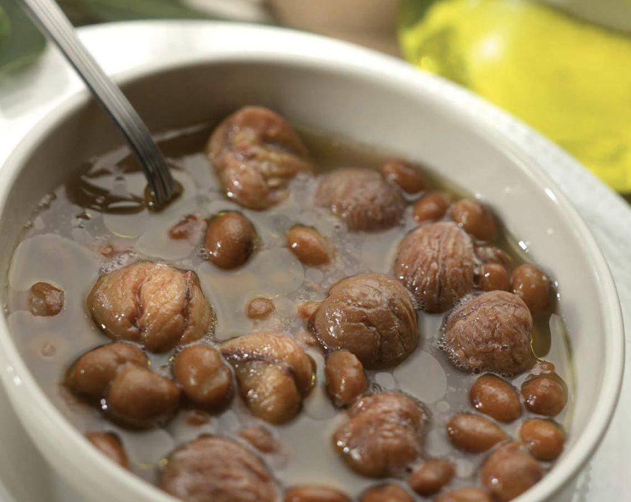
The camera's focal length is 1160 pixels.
Q: The cooked chestnut in broth at (151, 306) to the brown bean at (102, 368), how far?
A: 20 millimetres
Q: What distance is the cooked chestnut in broth at (151, 306) from the camera at?
A: 247 millimetres
Q: distance camera the brown bean at (102, 368)
A: 234 millimetres
